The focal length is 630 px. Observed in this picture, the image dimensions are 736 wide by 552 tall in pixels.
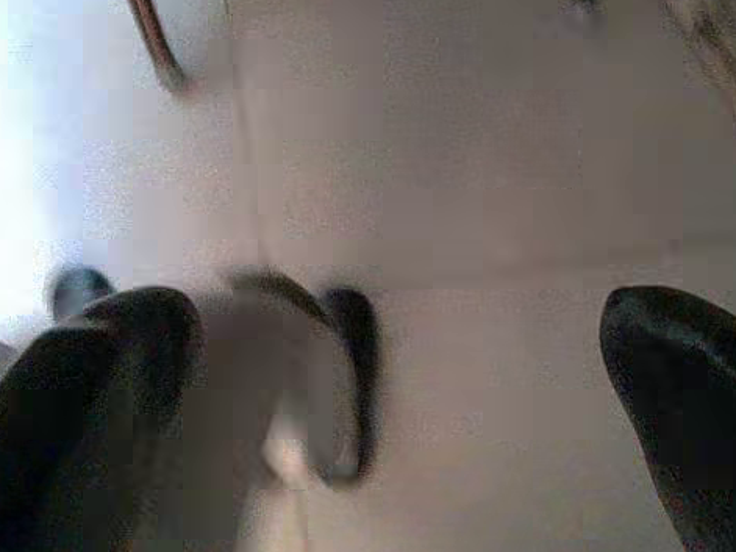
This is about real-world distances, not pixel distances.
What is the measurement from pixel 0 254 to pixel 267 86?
0.320 meters

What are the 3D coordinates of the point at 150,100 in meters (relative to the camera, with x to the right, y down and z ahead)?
(-0.213, -0.171, 0.617)

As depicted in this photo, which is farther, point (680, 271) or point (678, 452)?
point (680, 271)

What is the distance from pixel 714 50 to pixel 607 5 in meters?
0.107

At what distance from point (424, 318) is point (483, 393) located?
91 mm

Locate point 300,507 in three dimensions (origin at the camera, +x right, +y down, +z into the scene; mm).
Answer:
(-66, 226, 624)

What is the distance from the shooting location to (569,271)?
1.927ft

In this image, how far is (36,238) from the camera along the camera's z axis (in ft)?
2.089

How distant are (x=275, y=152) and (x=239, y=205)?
6.2 cm

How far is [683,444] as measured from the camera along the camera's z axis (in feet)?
0.265

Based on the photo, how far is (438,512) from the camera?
0.610 metres

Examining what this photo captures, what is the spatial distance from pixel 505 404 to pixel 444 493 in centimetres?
10.4

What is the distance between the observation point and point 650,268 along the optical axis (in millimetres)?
583

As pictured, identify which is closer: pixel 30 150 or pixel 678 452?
pixel 678 452

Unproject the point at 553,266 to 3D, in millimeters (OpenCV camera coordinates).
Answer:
(175, -9, 589)

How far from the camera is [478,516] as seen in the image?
23.88 inches

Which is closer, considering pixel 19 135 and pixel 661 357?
pixel 661 357

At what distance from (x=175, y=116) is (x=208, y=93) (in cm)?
4.0

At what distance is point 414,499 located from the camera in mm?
612

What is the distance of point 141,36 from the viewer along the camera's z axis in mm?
613

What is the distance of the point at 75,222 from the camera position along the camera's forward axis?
2.071 feet
